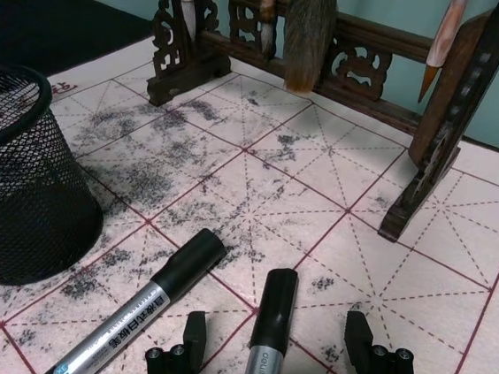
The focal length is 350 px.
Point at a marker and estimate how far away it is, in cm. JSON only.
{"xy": [188, 265], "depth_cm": 20.1}
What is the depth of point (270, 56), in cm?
27.5
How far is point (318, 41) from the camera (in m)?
0.216
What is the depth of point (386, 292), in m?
0.206
